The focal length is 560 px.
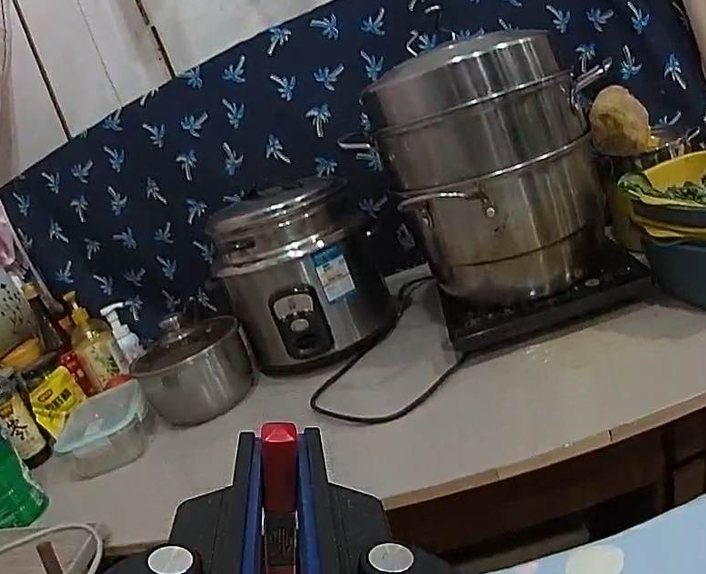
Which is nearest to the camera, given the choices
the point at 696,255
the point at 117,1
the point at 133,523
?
the point at 696,255

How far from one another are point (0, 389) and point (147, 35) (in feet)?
2.520

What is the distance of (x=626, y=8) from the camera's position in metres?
0.804

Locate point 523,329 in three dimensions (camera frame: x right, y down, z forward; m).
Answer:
(0.214, 0.051, 0.681)

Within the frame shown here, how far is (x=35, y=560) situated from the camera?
1.697 feet

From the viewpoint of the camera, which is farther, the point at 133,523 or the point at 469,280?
the point at 469,280

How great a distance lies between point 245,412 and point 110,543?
0.937 ft

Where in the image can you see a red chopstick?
(278, 474)

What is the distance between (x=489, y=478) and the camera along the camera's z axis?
49.7cm

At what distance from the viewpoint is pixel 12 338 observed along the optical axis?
3.250 feet

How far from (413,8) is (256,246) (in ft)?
1.685

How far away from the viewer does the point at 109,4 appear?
3.349 ft

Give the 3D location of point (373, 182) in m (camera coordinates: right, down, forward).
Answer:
(0.040, -0.190, 1.015)

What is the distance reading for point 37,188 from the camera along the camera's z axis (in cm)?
105.3

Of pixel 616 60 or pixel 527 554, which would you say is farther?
pixel 616 60

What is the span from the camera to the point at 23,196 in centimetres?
106.2

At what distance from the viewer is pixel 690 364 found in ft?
1.692

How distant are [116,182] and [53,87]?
315 mm
